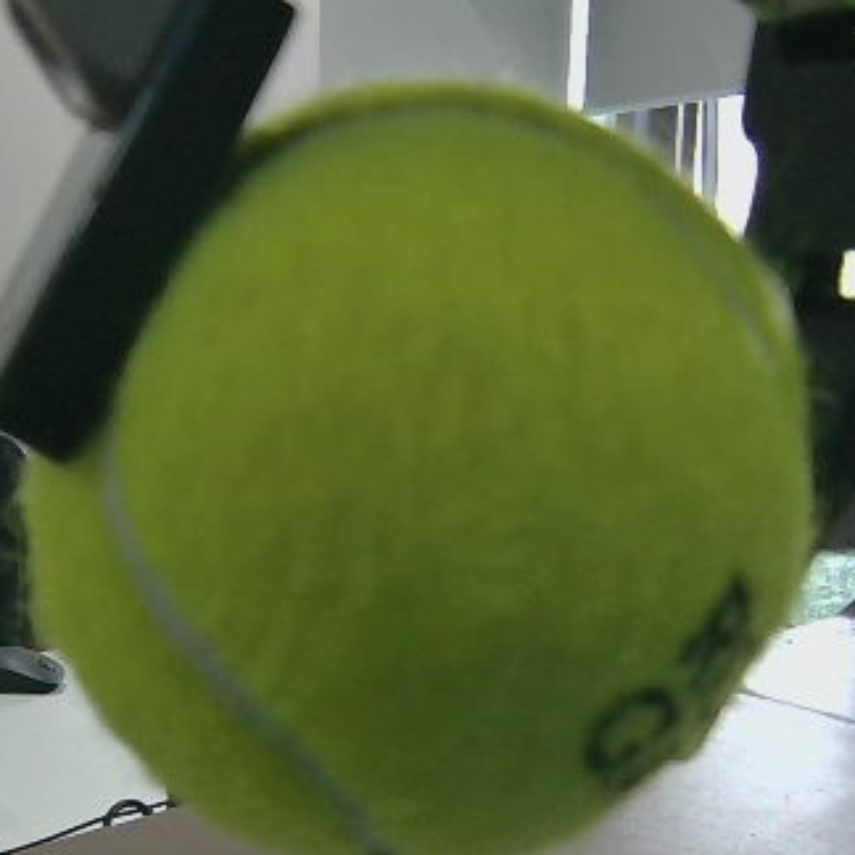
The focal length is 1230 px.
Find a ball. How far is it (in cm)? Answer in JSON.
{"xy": [426, 542], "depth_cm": 13.6}
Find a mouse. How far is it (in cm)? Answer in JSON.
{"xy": [9, 668], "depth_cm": 129.6}
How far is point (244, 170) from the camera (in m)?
0.15
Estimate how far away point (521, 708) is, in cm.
14.5
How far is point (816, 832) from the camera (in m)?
0.71
